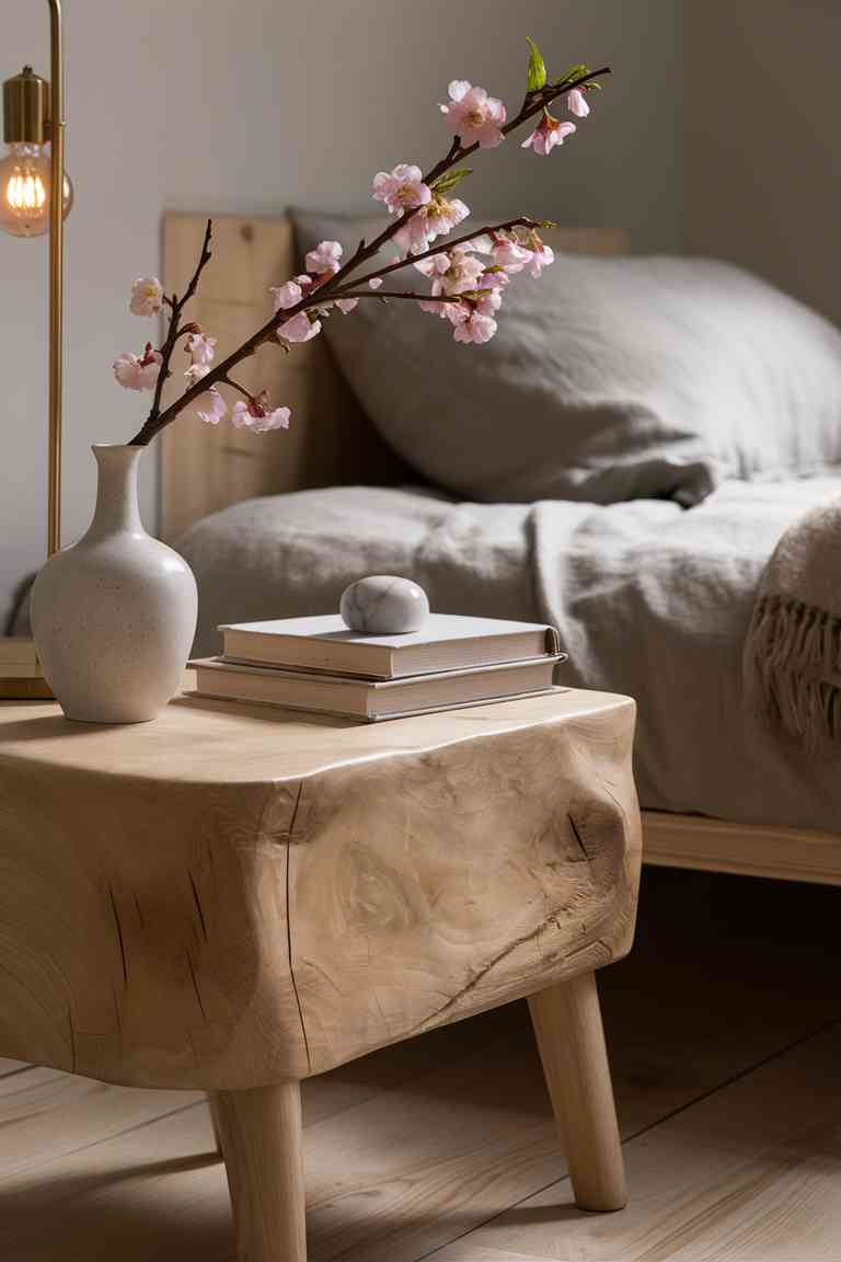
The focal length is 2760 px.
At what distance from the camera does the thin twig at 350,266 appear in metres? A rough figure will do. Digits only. 1.8
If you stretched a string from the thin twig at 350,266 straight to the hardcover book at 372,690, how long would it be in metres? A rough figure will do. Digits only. 0.3
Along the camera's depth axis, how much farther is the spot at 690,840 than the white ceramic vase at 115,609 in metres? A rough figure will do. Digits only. 0.4
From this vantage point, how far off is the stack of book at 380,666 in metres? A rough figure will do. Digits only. 1.8
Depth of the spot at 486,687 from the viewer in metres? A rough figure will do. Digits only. 1.8
